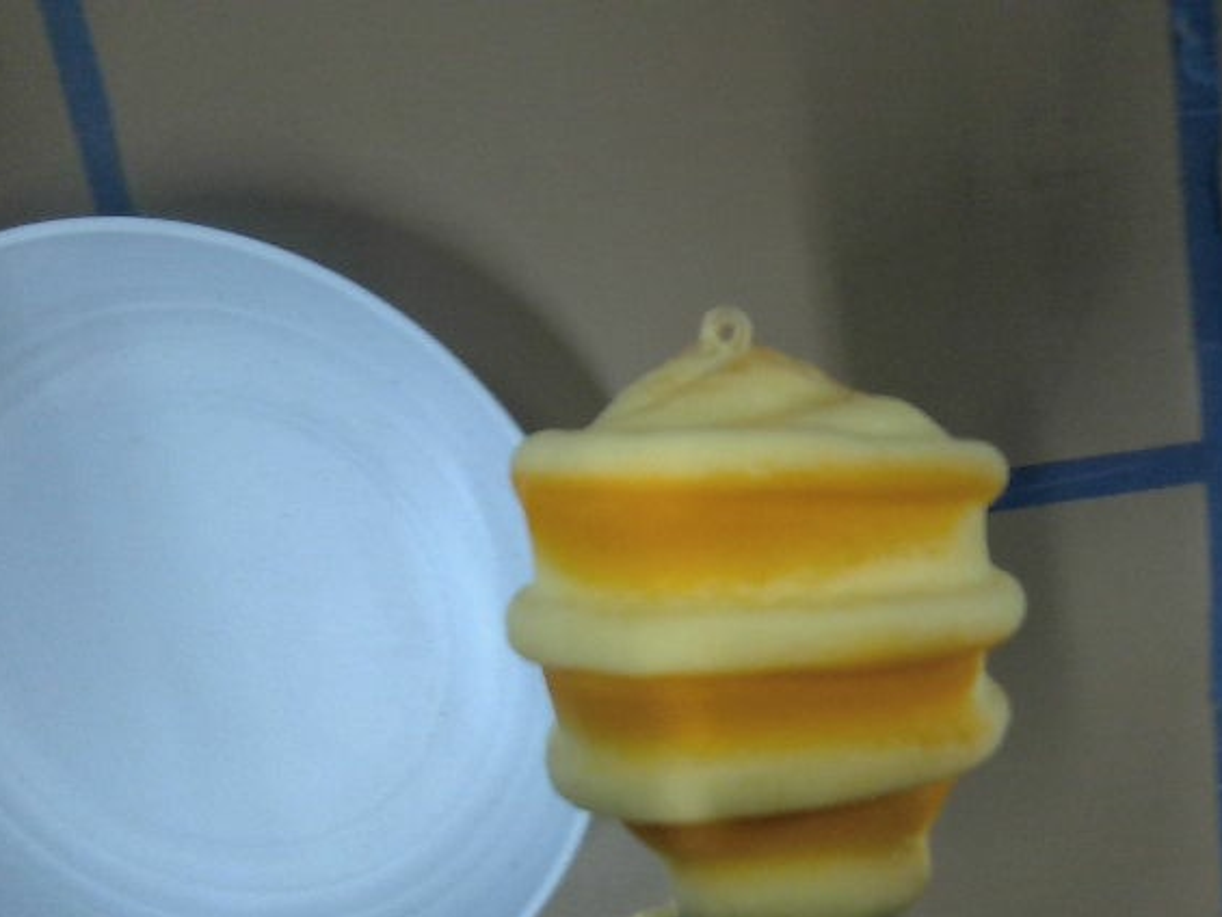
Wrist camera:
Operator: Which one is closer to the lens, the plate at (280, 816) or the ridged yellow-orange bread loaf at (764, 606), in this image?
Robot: ridged yellow-orange bread loaf
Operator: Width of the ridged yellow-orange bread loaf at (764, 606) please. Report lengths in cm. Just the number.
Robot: 5.7
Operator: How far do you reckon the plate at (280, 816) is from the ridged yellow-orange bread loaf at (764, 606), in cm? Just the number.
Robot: 21.3
